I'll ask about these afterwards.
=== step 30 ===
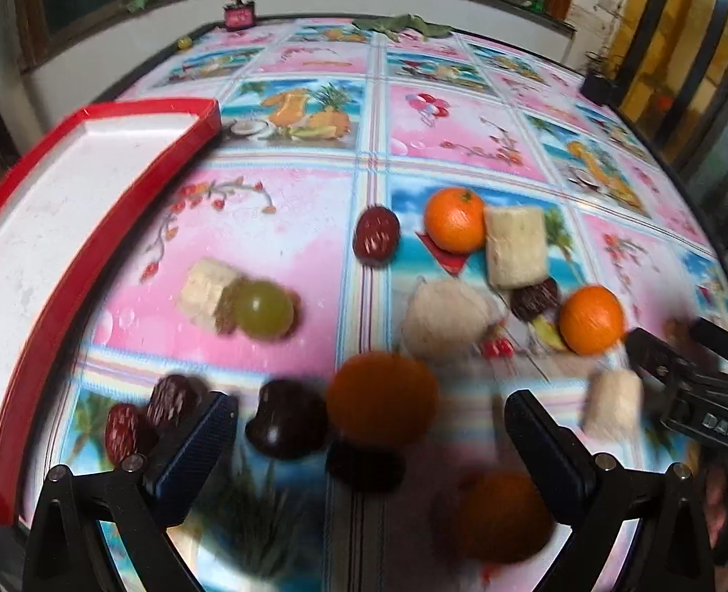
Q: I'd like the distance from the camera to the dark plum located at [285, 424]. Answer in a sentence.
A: From where the picture was taken, the dark plum located at [285, 424] is about 9cm away.
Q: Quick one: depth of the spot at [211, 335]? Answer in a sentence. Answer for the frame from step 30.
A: The spot at [211, 335] lies at roughly 13cm from the camera.
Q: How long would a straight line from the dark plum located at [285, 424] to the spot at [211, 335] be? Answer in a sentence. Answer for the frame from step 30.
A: Measured point to point, the dark plum located at [285, 424] and the spot at [211, 335] are 6cm apart.
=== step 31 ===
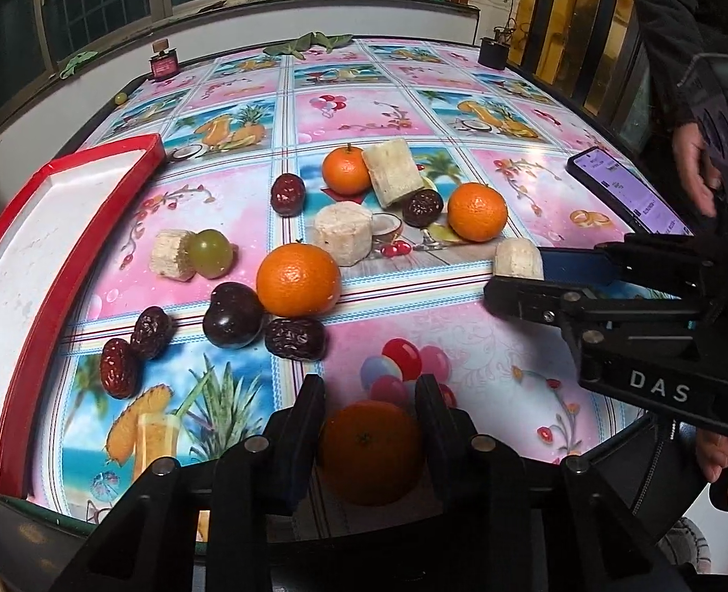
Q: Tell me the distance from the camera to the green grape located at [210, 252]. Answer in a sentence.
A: The green grape located at [210, 252] is at a depth of 15cm.
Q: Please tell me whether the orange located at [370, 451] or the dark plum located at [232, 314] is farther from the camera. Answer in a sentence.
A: Comparing the orange located at [370, 451] with the dark plum located at [232, 314], the object at greater depth is the dark plum.
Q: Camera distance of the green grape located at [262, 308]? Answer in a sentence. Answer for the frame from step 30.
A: The range from the camera to the green grape located at [262, 308] is 11cm.
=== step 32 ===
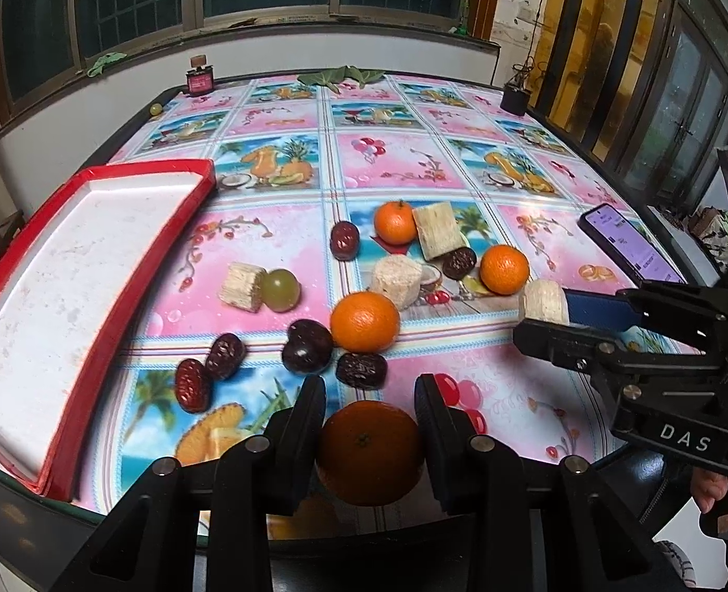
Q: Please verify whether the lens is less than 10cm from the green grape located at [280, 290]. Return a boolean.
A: false
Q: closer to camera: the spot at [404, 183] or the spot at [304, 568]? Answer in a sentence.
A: Weighing the spot at [404, 183] against the spot at [304, 568] for camera distance, the nearer is the spot at [304, 568].
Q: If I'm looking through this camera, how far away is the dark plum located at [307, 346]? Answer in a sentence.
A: Seen from the camera, the dark plum located at [307, 346] lies at a depth of 16cm.
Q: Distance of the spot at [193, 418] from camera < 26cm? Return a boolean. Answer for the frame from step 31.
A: true
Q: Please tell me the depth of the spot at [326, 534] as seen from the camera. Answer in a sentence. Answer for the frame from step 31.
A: The spot at [326, 534] sits 10cm from the camera.
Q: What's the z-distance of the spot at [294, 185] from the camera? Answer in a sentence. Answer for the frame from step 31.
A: Along the camera's viewing axis, the spot at [294, 185] is 18cm out.
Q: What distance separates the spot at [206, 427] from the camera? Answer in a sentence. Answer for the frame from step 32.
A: The photo places the spot at [206, 427] at a depth of 14cm.
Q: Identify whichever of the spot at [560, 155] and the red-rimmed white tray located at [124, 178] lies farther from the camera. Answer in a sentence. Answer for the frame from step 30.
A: Of the spot at [560, 155] and the red-rimmed white tray located at [124, 178], the more remote from the camera is the spot at [560, 155].
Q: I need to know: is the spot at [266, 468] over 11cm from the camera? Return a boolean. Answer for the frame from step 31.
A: false
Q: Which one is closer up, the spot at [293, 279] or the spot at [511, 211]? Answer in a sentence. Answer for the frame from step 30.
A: Between the spot at [293, 279] and the spot at [511, 211], the one closer to the camera is the spot at [511, 211].
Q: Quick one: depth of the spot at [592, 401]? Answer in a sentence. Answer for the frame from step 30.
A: The range from the camera to the spot at [592, 401] is 12cm.
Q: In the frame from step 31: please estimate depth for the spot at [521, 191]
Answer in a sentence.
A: The camera depth at the spot at [521, 191] is 22cm.
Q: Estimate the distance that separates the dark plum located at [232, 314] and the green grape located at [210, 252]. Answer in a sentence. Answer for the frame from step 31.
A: The dark plum located at [232, 314] and the green grape located at [210, 252] are 4cm apart.
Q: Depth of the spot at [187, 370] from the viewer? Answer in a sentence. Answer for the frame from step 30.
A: The photo places the spot at [187, 370] at a depth of 12cm.
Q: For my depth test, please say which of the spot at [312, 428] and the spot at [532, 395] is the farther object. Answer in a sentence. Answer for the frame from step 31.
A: Between the spot at [312, 428] and the spot at [532, 395], the more distant from the lens is the spot at [532, 395].
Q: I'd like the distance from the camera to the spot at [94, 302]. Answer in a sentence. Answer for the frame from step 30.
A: The estimated depth of the spot at [94, 302] from the camera is 13cm.
